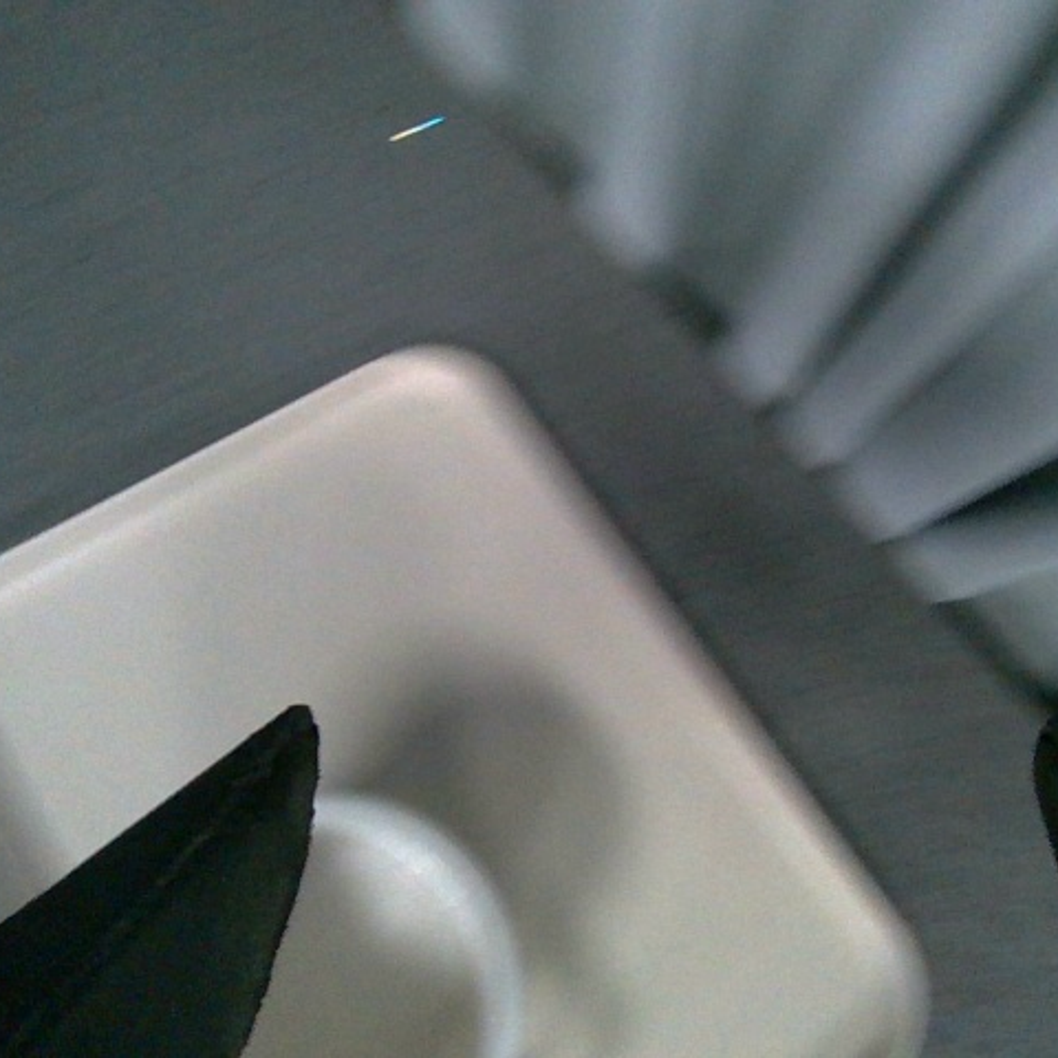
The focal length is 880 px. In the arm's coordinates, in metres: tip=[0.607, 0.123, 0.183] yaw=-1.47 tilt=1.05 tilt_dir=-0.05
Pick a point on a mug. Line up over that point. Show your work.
Mug: at (419, 926)
Where the gripper would land: (464, 917)
Gap right in the image ≈ -0.014 m
Gap up in the image ≈ -0.003 m
Image right, in the arm's axes = (cos(yaw), sin(yaw)) = (cos(-1.47), sin(-1.47)) = (0.101, -0.995)
Image up, in the arm's axes = (-sin(yaw), cos(yaw)) = (0.995, 0.101)
Move = gap right × image right + gap up × image up = -0.014 × (0.101, -0.995) + (-0.003) × (0.995, 0.101) = (-0.004, 0.014) m
New position = tip + move = (0.607, 0.123) + (-0.004, 0.014) = (0.603, 0.137) m
Length of the move = √((-0.004)² + 0.014²) = 0.015 m
Lined up to begin with (within 0.02 m)? 0.015 < 0.02, so yes
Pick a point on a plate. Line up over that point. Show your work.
Plate: at (340, 574)
Where the gripper would land: (464, 917)
Gap right in the image ≈ -0.054 m
Gap up in the image ≈ 0.109 m
Image right, in the arm's axes = (cos(yaw), sin(yaw)) = (cos(-1.47), sin(-1.47)) = (0.101, -0.995)
Image up, in the arm's axes = (-sin(yaw), cos(yaw)) = (0.995, 0.101)
Move = gap right × image right + gap up × image up = -0.054 × (0.101, -0.995) + 0.109 × (0.995, 0.101) = (0.103, 0.065) m
New position = tip + move = (0.607, 0.123) + (0.103, 0.065) = (0.710, 0.188) m
Length of the move = √(0.103² + 0.065²) = 0.122 m
Lined up to begin with (within 0.02 m)? 0.122 ≥ 0.02, so no
